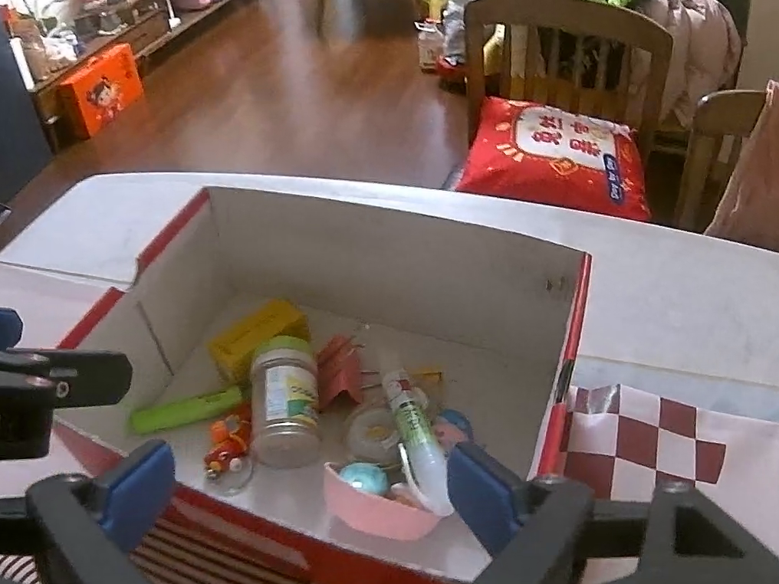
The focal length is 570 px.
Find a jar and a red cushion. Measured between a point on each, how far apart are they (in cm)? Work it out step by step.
Jar: at (284, 367), depth ≈ 36.7 cm
Red cushion: at (531, 152), depth ≈ 93.5 cm
Gap across the image ≈ 52.0 cm
Depth gap = 93.5 - 36.7 = 56.8 cm
Total distance = √(gap across the image² + depth gap²) = √(52.0² + 56.8²) = 77.0 cm
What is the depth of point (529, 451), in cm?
34.4
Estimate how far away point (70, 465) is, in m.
0.385
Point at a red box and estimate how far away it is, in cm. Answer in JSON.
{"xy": [96, 90], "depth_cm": 249.1}
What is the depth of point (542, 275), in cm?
34.0
